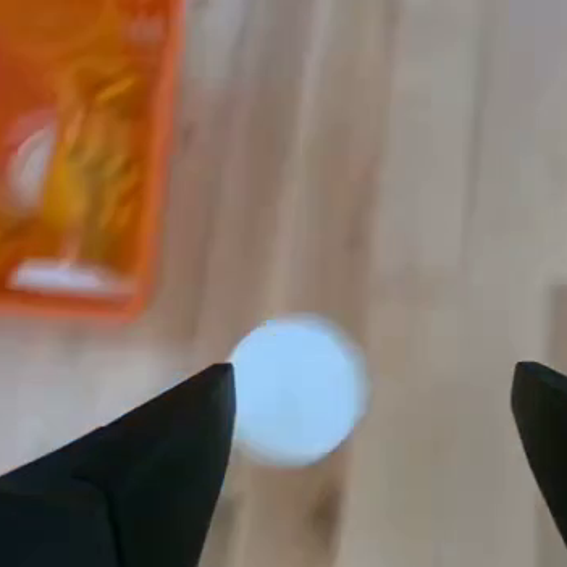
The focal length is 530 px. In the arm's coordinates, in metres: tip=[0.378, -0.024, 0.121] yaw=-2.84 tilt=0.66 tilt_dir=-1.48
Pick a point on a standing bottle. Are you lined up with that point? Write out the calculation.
Standing bottle: at (294, 388)
Going straight down, the gripper lands at: (335, 408)
Offset right in the picture ~ -0.014 m
Offset up in the picture ~ 0.006 m
Picture right, in the arm's axes = (cos(yaw), sin(yaw)) = (cos(-2.84), sin(-2.84)) = (-0.955, -0.297)
Picture up, in the arm's axes = (-sin(yaw), cos(yaw)) = (0.297, -0.955)
Move = offset right * picture right + offset up * picture up = -0.014 * (-0.955, -0.297) + 0.006 * (0.297, -0.955) = (0.015, -0.002) m
Goal = tip + move = (0.378, -0.024) + (0.015, -0.002) = (0.393, -0.026) m
Length of the move = sqrt(0.015**2 + (-0.002)**2) = 0.015 m
Lined up (within 0.02 m)? 0.015 < 0.02, so yes
